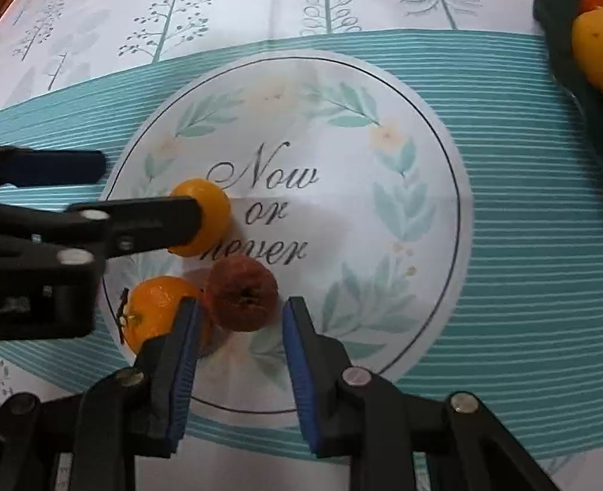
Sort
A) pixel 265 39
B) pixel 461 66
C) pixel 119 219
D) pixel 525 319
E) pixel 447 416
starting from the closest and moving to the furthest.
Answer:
1. pixel 447 416
2. pixel 119 219
3. pixel 525 319
4. pixel 461 66
5. pixel 265 39

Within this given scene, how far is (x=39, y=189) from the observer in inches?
8.46

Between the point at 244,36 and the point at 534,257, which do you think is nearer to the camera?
the point at 534,257

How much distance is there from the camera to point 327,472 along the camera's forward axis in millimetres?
135

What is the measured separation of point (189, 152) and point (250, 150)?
37mm

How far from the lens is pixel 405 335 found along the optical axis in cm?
14.6

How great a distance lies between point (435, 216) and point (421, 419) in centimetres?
10.1

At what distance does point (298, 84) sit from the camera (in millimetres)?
190

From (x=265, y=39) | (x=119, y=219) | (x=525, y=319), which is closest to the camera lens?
(x=119, y=219)

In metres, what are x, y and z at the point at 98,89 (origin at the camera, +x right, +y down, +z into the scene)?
(-0.153, -0.119, 0.230)

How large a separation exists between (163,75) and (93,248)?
7.08 inches

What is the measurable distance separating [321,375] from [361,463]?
0.091ft

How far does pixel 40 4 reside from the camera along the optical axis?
338 mm

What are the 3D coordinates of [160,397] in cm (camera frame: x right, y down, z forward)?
(-3.1, 3.6, 7.4)

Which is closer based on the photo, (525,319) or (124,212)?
(124,212)

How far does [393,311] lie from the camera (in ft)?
0.489

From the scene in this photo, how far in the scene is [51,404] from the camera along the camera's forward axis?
65mm

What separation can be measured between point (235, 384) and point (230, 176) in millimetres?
102

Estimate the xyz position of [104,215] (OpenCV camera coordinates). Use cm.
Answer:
(-5.7, -0.8, 9.5)

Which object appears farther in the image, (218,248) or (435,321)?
(218,248)

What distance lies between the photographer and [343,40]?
0.634 ft

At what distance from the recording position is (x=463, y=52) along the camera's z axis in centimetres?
17.4

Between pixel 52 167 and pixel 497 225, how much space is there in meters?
0.213
